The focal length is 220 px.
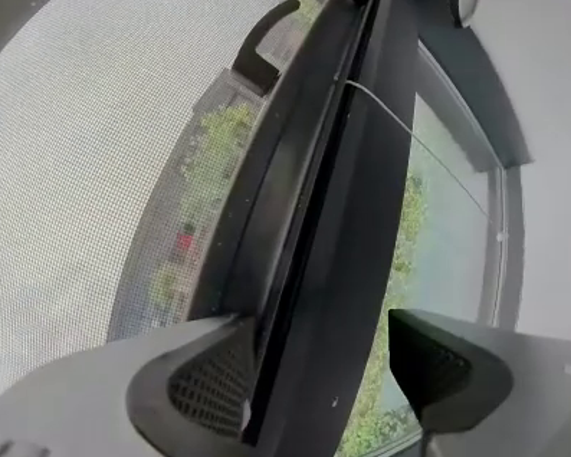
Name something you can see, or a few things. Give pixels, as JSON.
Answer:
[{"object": "bar", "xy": [335, 204]}, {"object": "curved handle", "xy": [250, 43]}]

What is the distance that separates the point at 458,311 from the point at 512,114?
23.90 inches

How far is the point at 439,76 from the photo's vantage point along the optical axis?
0.395 metres

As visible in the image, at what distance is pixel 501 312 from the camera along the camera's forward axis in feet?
1.615

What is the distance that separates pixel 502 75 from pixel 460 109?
0.159 m

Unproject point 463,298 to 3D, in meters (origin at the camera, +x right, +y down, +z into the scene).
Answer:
(0.508, 0.219, 0.501)

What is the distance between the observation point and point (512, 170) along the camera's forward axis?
1.738 ft

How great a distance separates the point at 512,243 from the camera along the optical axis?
50.6cm

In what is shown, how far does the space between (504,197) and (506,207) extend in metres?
0.042

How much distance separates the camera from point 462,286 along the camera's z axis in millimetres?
502

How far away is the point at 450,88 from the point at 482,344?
667mm

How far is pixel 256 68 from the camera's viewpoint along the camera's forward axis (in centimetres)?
15.2

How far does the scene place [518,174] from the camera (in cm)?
50.9

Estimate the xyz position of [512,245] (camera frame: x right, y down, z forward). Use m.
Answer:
(0.757, 0.079, 0.506)

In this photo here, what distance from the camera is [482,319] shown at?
521 millimetres
